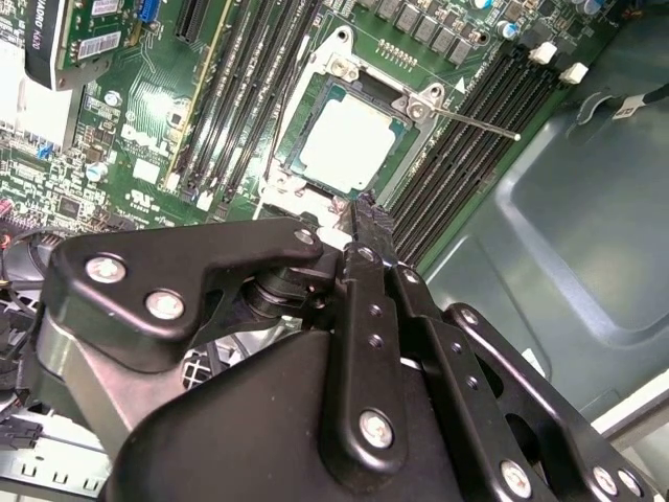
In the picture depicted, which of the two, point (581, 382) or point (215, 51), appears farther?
point (215, 51)

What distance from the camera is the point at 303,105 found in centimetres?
21.9

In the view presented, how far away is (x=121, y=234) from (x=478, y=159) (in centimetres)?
20.4

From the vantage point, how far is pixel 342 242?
0.138 m

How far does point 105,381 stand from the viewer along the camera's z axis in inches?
2.50

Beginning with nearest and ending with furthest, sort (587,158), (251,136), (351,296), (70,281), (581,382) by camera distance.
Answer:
(70,281) < (351,296) < (581,382) < (587,158) < (251,136)

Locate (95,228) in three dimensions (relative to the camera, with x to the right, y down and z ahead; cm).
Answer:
(-15.0, -1.3, 25.9)

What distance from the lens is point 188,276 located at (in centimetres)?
7.8

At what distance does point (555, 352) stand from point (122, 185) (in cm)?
24.1

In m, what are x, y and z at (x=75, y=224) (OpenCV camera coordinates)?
(-0.161, -0.015, 0.257)

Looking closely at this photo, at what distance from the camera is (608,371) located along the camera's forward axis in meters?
0.142

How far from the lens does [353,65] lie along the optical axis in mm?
204

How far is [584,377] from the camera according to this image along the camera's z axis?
149 millimetres

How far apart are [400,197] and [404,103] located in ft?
0.182

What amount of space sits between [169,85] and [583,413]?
0.768 ft

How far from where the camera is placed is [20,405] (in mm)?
233

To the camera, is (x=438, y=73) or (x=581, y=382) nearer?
(x=581, y=382)

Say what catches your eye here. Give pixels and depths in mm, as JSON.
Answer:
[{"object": "thin locking lever", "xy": [476, 122], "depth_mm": 218}]
